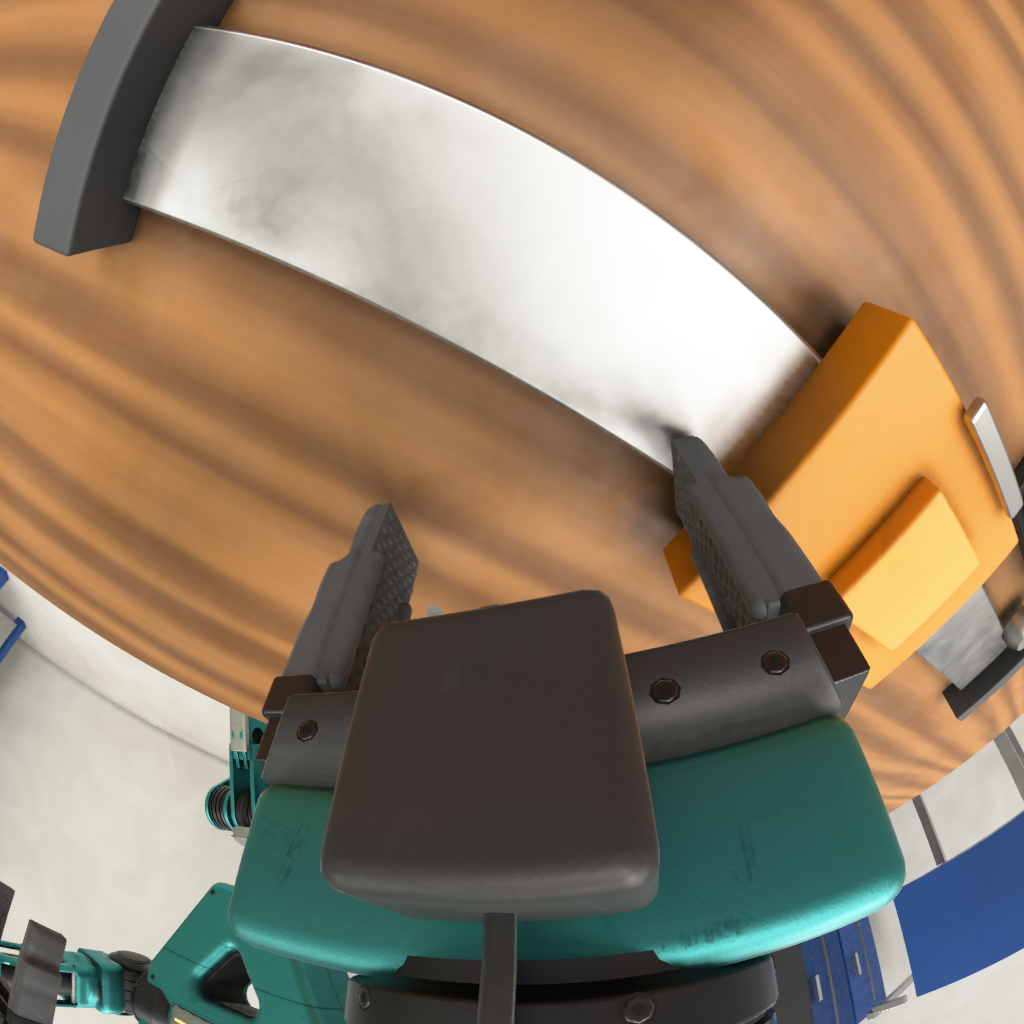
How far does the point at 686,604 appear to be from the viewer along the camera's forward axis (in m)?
0.207

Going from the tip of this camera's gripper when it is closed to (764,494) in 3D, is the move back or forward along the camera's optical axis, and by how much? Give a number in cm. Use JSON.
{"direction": "back", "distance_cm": 2.6}

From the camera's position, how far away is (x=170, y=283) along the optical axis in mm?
124

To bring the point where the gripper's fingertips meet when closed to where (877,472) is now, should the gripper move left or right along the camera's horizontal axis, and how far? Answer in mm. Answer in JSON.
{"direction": "right", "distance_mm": 112}

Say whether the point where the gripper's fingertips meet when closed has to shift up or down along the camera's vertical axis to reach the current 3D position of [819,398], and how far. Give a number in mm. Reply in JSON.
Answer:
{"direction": "up", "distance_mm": 33}

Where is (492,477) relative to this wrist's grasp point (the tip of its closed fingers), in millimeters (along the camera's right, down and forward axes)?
(-15, -10, 12)

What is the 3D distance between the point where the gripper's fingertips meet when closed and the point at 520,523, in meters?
0.025

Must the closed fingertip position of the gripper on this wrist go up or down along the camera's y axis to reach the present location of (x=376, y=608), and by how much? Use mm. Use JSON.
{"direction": "down", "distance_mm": 30}

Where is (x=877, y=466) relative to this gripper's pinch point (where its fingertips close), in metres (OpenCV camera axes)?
(0.111, -0.013, -0.037)

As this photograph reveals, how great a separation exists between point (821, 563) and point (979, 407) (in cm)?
8.3

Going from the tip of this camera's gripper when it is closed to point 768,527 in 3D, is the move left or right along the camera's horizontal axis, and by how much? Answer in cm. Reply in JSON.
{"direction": "right", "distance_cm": 5.1}

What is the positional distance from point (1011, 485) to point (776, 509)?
0.123 metres

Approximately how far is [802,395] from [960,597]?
0.159 meters

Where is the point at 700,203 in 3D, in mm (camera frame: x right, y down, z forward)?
(58, -95, 115)

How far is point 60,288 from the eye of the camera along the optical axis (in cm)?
11.6

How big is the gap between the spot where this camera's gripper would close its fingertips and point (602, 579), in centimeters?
5.9

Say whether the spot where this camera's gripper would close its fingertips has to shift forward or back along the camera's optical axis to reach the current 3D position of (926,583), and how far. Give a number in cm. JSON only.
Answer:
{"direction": "back", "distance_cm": 2.2}

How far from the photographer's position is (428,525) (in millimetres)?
183

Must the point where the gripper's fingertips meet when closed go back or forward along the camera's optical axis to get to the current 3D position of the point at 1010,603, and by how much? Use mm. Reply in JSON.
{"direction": "forward", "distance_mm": 70}

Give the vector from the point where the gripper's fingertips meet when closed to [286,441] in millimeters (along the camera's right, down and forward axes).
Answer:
(-93, -24, 3)
